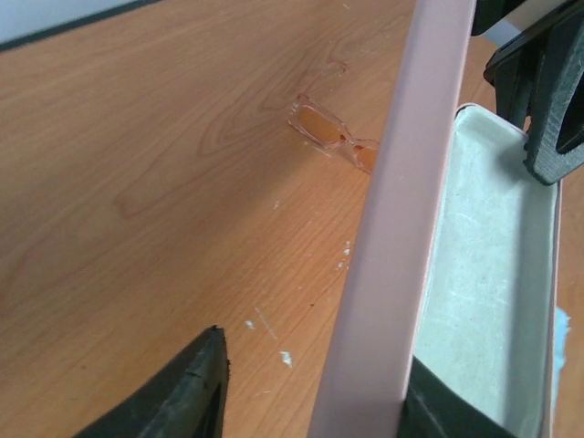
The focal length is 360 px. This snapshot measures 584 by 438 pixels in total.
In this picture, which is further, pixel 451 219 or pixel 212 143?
pixel 212 143

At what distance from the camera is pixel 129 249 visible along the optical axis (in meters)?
0.280

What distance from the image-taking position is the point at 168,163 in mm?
328

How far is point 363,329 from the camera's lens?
0.229 ft

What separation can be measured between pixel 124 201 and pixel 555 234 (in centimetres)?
29.4

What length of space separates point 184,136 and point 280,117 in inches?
4.35

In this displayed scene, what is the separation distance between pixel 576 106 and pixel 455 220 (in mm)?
109

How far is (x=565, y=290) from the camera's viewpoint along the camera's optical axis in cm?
39.7

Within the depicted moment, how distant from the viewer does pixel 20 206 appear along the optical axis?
0.889 feet

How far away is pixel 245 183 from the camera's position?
1.121ft

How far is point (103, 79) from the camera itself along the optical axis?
35.2 cm

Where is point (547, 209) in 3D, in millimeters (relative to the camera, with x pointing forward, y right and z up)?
(165, 121, 5)

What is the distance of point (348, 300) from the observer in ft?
0.238

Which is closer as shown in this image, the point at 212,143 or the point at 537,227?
the point at 537,227

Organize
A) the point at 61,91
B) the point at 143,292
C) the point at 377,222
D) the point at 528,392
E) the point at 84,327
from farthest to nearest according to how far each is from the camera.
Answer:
the point at 61,91
the point at 143,292
the point at 84,327
the point at 528,392
the point at 377,222

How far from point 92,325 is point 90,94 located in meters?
0.221

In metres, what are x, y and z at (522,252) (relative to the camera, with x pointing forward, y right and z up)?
(0.159, 0.105, -0.014)

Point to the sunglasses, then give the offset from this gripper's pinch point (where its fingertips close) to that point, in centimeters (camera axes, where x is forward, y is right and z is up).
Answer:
(330,137), offset (28.4, 4.3, 12.3)
